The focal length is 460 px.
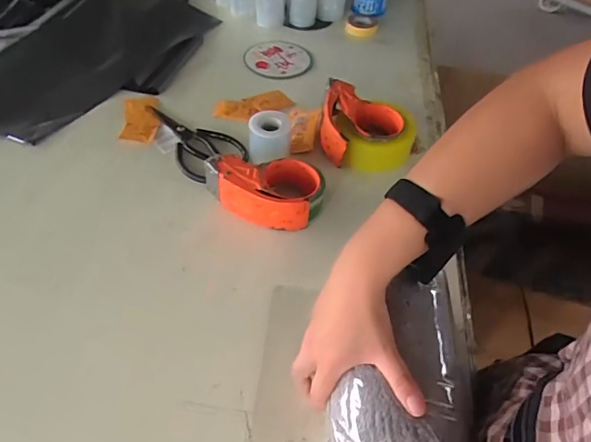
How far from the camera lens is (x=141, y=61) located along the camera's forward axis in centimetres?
81.0

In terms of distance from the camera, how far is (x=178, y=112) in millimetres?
769

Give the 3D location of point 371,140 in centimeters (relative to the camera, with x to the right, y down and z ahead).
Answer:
(11.7, -12.4, 70.4)

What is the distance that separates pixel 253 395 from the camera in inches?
18.96

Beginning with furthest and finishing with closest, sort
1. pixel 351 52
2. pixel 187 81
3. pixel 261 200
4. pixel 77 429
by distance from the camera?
pixel 351 52 → pixel 187 81 → pixel 261 200 → pixel 77 429

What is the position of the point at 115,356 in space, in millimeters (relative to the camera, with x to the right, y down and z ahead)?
(-205, 154, 515)

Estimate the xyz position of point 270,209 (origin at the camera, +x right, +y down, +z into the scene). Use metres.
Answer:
(-0.033, -0.015, 0.599)

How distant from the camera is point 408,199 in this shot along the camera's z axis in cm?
38.8

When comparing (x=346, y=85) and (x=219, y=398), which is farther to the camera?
(x=346, y=85)

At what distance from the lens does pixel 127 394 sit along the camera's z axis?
18.55 inches

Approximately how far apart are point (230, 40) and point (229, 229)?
610mm

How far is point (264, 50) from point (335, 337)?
72.7 centimetres

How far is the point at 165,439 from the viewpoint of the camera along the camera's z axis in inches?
17.63

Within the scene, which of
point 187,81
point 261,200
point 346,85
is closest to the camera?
point 261,200

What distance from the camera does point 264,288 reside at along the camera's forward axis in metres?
0.572

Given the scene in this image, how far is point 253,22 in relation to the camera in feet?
3.457

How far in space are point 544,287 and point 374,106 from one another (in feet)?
2.673

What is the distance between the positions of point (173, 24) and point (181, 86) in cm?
41.0

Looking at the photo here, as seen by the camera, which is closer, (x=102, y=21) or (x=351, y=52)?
(x=102, y=21)

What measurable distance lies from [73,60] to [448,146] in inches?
29.30

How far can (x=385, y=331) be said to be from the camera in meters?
0.394

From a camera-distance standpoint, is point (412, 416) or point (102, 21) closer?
point (412, 416)

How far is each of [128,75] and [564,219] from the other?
4.020ft
